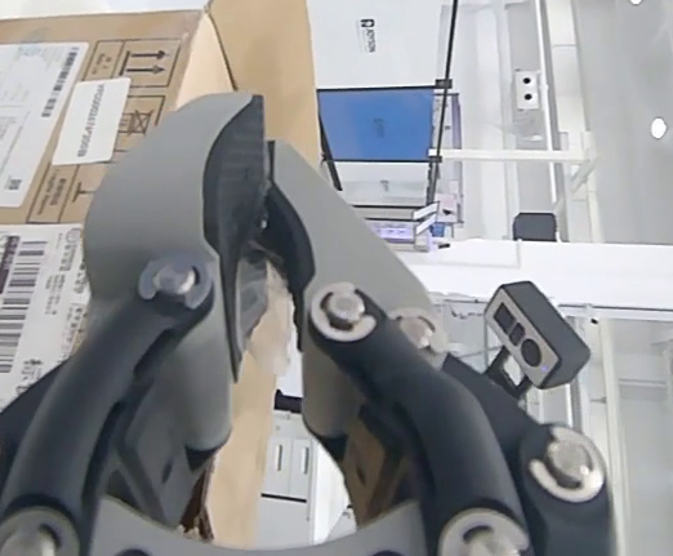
1. quick q: the spot at (556, 445) under 20 centimeters from the cam? Return a boolean.
true
2. quick q: the spot at (646, 213) under 2000 centimeters from the cam? Return a boolean.
true
3. quick q: the spot at (371, 299) under 20 centimeters from the cam? Return a boolean.
true
